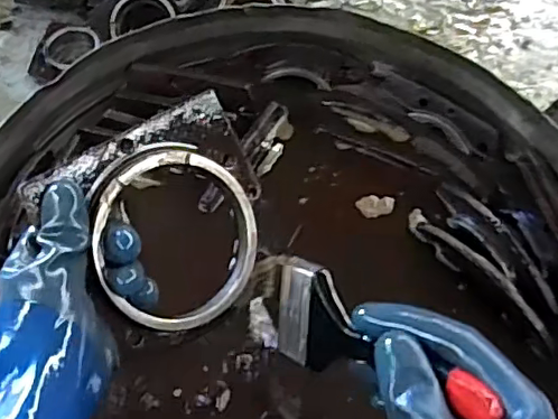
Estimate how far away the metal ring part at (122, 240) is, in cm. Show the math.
Edges: (29, 220), (229, 120)
Real size ≈ 15.1 cm
Apparent size = √((229 - 29)² + (220 - 120)²) = 224 px
Focal length ≈ 640 px
Depth = focal length · real size / apparent size = 640 · 15.1 / 224 = 43.1 cm
